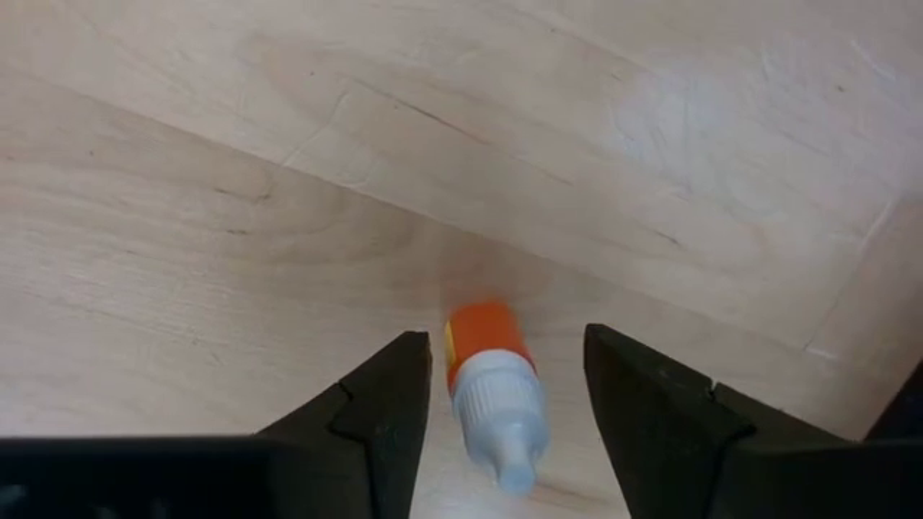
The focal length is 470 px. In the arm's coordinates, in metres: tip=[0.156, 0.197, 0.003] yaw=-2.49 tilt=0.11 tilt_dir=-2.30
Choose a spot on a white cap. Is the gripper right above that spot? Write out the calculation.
White cap: at (485, 378)
Spot straight below the gripper: (509, 340)
Error right in the picture ≈ -0.008 m
Error up in the picture ≈ 0.002 m
Picture right, in the arm's axes = (cos(yaw), sin(yaw)) = (cos(-2.49), sin(-2.49)) = (-0.795, -0.606)
Picture up, in the arm's axes = (-sin(yaw), cos(yaw)) = (0.606, -0.795)
Move = error right · picture right + error up · picture up = -0.008 · (-0.795, -0.606) + 0.002 · (0.606, -0.795) = (0.008, 0.003) m
Goal = tip + move = (0.156, 0.197) + (0.008, 0.003) = (0.164, 0.200) m
Distance to move = √(0.008² + 0.003²) = 0.009 m
Lined up (within 0.02 m)? 0.009 < 0.02, so yes
